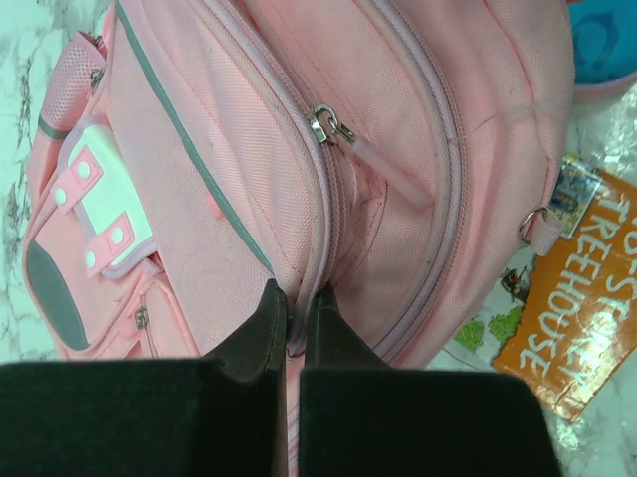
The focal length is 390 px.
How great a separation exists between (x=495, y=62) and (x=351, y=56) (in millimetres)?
48

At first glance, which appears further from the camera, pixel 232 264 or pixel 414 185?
pixel 232 264

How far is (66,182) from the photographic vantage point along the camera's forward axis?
0.843 ft

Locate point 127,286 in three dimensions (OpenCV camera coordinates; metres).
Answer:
(-0.119, 0.027, 0.239)

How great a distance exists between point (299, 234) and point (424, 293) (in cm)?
5.1

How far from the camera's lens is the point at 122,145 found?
0.214 m

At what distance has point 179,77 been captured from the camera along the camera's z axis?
0.512ft

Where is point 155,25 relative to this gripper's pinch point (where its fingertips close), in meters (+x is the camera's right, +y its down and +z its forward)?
(-0.063, -0.110, 0.012)

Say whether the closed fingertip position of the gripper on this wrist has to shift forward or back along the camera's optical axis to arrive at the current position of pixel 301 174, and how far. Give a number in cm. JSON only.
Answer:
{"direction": "back", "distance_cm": 3.4}

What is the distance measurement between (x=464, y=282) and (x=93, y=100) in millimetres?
237

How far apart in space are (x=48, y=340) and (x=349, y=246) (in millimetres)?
443

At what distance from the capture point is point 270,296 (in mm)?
120

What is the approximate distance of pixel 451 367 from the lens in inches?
9.67

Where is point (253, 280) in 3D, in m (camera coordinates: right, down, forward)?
(-0.027, 0.015, 0.156)

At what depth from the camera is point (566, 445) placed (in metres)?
0.244

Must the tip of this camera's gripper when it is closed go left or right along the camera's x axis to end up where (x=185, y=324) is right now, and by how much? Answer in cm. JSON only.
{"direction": "left", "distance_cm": 6.4}

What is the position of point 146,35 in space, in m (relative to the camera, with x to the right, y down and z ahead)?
(-0.077, -0.091, 0.169)

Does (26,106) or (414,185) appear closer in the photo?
(414,185)

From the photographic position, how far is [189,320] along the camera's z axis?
193 millimetres

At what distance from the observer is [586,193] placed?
8.63 inches

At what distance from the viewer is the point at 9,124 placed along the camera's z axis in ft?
1.485

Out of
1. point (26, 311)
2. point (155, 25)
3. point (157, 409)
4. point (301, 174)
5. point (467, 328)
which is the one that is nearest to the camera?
point (157, 409)

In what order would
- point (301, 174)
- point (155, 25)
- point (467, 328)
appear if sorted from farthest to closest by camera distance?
point (467, 328) → point (155, 25) → point (301, 174)

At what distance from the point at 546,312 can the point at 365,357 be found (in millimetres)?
190

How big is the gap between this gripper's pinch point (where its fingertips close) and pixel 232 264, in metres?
0.036

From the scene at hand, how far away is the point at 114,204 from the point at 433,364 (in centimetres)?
22.2

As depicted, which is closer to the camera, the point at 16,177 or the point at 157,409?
the point at 157,409
